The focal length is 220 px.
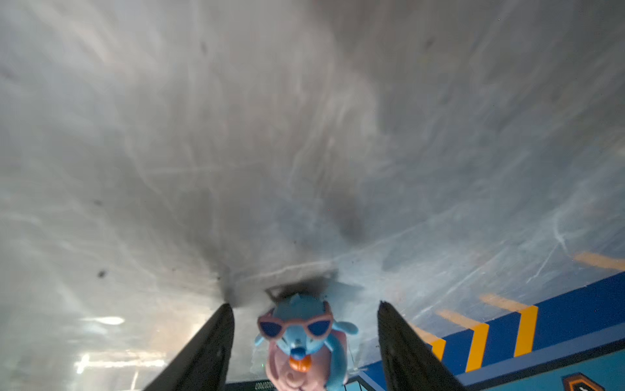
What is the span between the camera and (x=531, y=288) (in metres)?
0.229

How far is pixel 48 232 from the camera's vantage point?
5.0cm

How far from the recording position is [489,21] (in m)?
0.038

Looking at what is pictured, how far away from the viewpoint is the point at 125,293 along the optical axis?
2.90 inches

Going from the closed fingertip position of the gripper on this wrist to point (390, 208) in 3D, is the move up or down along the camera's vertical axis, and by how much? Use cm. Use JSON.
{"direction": "up", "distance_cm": 4.5}

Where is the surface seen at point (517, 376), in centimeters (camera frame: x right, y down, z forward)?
(35.4, 29.2, 36.5)

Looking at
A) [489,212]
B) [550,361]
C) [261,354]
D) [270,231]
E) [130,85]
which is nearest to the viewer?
[130,85]

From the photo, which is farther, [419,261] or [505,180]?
[419,261]

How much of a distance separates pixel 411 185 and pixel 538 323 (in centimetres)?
52.8

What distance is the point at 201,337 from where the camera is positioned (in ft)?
0.241

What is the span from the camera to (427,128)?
2.03 inches

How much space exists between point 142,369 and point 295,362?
0.364 feet

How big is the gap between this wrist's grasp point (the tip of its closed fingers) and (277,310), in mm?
11

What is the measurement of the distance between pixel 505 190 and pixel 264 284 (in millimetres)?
97

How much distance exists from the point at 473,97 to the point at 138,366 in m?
0.200

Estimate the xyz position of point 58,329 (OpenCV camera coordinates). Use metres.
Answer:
(-0.092, 0.049, 0.081)

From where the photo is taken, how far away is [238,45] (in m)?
0.033

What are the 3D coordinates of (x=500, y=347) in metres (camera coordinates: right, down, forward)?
(0.348, 0.262, 0.388)

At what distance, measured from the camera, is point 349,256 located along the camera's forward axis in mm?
90

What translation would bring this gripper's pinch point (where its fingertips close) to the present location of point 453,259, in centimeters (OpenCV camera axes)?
(8.1, -1.5, 2.4)

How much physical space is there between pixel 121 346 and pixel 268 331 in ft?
0.249

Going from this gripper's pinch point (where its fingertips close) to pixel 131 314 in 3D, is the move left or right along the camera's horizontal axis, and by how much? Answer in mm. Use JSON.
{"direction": "left", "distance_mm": 66}

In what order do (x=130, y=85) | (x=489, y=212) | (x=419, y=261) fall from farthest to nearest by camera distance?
(x=419, y=261), (x=489, y=212), (x=130, y=85)

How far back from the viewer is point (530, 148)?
2.57 inches

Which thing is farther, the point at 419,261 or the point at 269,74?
the point at 419,261

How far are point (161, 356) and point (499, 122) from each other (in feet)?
0.611

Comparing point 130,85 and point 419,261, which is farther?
point 419,261
